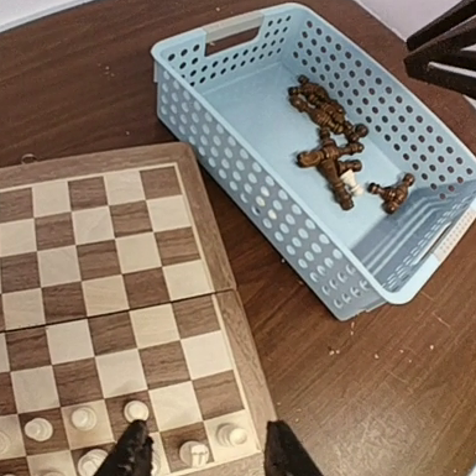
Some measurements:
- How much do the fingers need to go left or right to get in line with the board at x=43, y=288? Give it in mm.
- 121 mm to the left.
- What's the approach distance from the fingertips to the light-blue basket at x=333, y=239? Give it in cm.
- 18.5 cm.
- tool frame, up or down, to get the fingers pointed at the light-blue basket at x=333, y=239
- Down.
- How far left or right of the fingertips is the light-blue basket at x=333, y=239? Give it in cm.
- 8.4 cm to the right.
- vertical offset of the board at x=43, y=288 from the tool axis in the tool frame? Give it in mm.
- 74 mm down.
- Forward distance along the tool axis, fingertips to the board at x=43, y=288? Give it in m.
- 0.177 m.
